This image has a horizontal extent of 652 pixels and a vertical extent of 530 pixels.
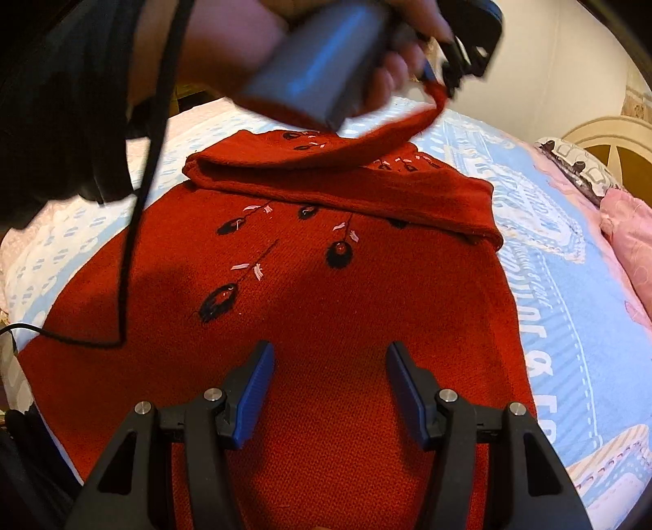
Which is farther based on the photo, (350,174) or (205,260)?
(350,174)

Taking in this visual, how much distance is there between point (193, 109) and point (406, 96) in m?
1.673

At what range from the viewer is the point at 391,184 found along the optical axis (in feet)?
0.800

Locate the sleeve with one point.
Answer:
[387,131]

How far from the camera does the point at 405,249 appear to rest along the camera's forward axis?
184 mm

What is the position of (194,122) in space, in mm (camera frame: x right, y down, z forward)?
(-356, -419, 497)

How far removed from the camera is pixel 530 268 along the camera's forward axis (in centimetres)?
19.6

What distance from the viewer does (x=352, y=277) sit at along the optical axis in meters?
0.158

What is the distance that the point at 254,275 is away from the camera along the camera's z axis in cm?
15.5

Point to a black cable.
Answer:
[135, 228]

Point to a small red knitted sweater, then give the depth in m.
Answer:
[326,326], 0.130 m

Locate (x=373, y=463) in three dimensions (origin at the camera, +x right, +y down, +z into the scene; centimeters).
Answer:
(1.8, 7.3, 7.9)

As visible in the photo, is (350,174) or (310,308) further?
(350,174)

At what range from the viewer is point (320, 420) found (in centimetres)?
9.4

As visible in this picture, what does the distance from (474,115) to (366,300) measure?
86.59 inches

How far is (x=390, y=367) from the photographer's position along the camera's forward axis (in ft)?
0.350

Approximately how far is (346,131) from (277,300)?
42.7 cm

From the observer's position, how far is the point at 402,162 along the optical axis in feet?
1.066

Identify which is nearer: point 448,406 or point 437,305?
point 448,406

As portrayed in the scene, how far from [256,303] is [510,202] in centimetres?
39.2
